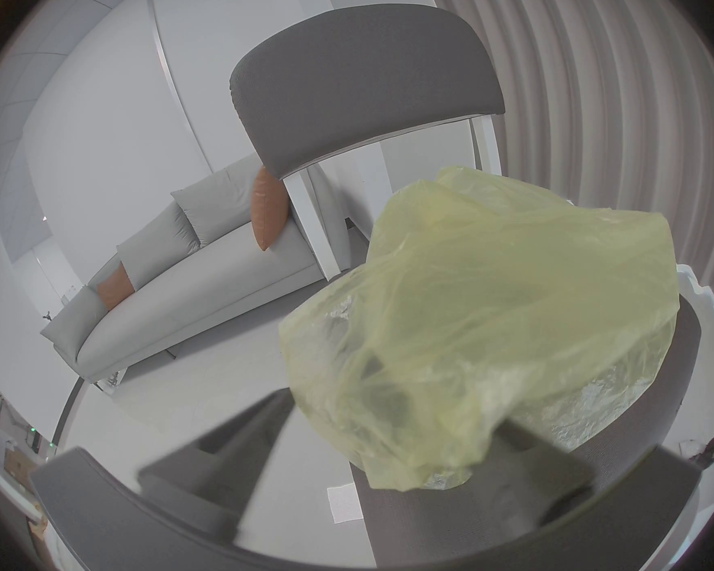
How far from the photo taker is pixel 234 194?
1052 millimetres

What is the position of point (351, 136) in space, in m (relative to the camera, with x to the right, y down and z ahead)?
(-0.008, -0.193, 0.238)

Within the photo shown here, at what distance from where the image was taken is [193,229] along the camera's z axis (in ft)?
3.695

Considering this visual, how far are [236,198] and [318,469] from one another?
1313 mm

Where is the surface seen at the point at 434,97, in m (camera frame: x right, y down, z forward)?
(0.105, -0.256, 0.214)

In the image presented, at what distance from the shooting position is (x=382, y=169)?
0.792 metres

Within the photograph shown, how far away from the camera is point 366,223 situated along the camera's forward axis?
1049 mm

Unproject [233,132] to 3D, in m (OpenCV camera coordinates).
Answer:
(-0.831, -1.018, 1.083)

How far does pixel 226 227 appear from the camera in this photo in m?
1.121

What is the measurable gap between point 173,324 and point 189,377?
29.0 centimetres

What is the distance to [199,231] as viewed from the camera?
1.104 meters

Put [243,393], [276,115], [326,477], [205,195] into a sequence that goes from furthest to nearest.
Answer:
[205,195], [243,393], [326,477], [276,115]

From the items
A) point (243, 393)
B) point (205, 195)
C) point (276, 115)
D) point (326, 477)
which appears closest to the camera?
point (276, 115)

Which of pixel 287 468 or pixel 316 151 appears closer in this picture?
pixel 316 151

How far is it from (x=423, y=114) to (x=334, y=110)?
0.390ft

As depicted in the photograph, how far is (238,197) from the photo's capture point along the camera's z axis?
1062 millimetres

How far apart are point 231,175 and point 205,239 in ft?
1.412

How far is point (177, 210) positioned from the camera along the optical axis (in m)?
1.035

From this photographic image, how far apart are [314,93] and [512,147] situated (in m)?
1.703

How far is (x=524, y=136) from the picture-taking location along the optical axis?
994 millimetres

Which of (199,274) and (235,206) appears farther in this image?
(235,206)

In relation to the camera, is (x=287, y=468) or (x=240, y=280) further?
(x=240, y=280)

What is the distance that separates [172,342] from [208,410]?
1.658 ft
